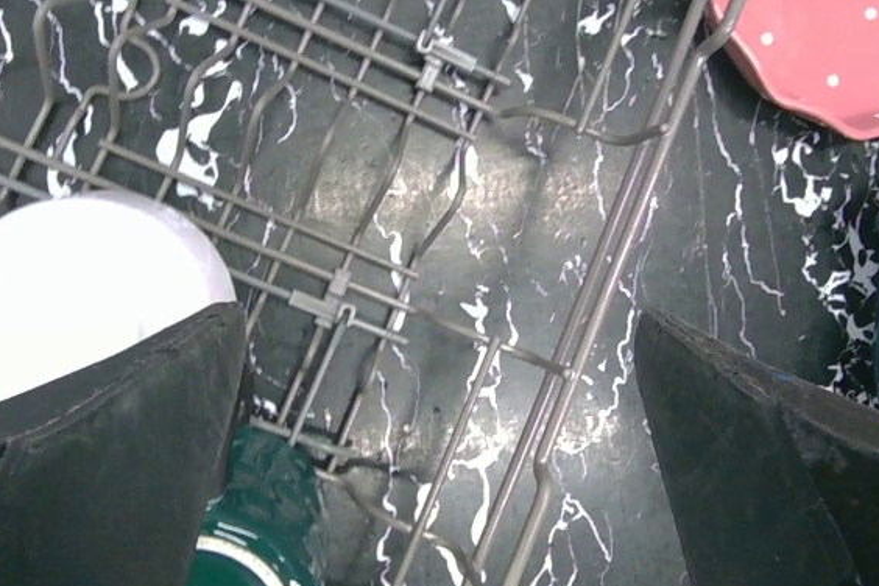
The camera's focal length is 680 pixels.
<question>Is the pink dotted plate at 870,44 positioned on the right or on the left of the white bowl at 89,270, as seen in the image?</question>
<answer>Right</answer>
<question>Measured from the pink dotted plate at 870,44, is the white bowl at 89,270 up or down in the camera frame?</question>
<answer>Down</answer>
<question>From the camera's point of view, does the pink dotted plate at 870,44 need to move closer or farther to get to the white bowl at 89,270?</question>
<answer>Closer</answer>
